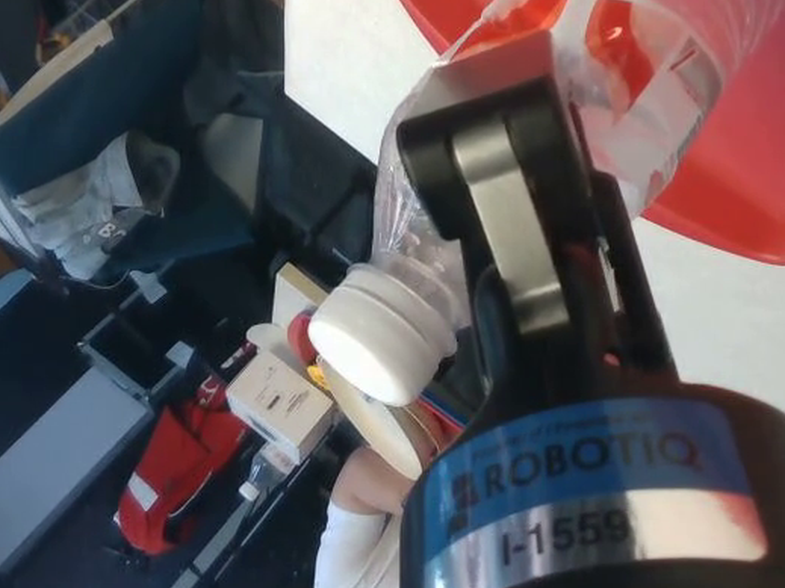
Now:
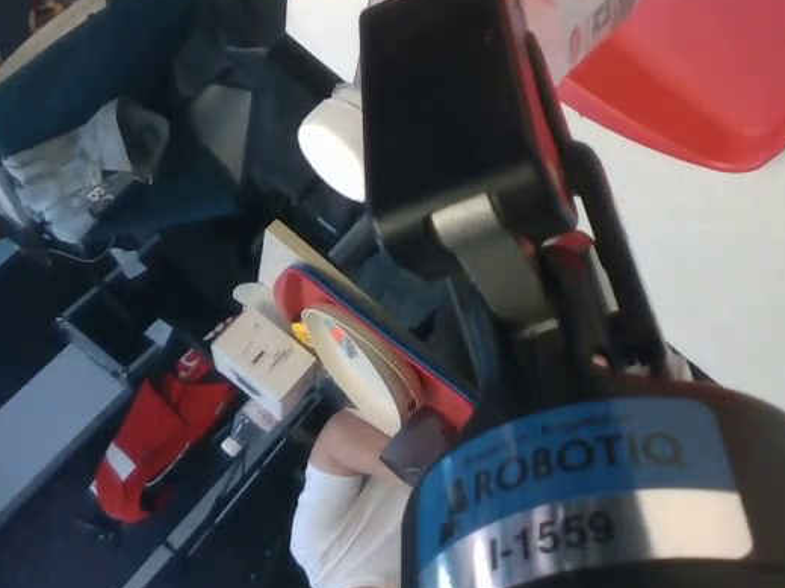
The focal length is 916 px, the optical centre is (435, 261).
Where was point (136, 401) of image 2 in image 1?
[158, 427]
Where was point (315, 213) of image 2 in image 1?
[330, 246]
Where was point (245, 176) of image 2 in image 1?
[259, 205]
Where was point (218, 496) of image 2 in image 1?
[243, 518]
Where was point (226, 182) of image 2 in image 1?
[239, 212]
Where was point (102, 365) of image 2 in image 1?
[124, 388]
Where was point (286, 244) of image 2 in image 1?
[299, 289]
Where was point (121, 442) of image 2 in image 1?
[143, 471]
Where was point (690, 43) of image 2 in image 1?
[731, 129]
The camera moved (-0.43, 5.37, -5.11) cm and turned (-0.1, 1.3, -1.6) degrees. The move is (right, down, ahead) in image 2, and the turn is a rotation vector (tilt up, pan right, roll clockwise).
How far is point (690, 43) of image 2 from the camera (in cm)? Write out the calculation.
Same point in image 1: (731, 129)
Lens distortion: small
Without the rotation = (731, 129) rotated by (0.1, -1.3, 1.6) degrees = (712, 136)
Shift in y = 136 - 43 = 93 px
Pixels from centre = 136 - 261 = -125 px
Depth = (focal length * move down - pixels from centre * move ahead) / shift = (916 * 5.37 - (-125) * (-5.11)) / 93 = (4918.92 - 638.75) / 93 = 4280.17 / 93 = 46.0 cm
